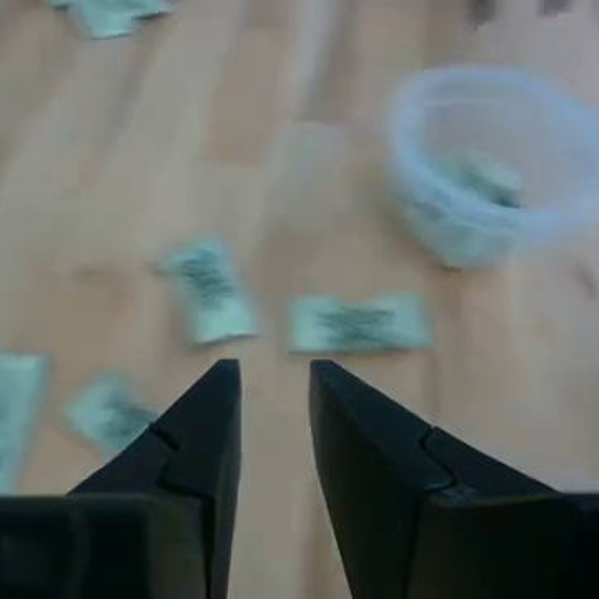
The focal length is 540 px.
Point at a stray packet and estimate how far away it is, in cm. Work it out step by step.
Location: (335, 326)
Opposite edges: (292, 325), (426, 322)
Span in pixels = sqrt((426 - 292)^2 + (325 - 322)^2) = 134 px
Real span ≈ 6.1 cm
Distance from the camera = focal length * real span / span in pixels = 540 * 6.1 / 134 = 24.6 cm
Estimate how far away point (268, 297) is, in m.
0.250
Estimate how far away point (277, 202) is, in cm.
28.6
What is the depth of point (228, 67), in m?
0.352
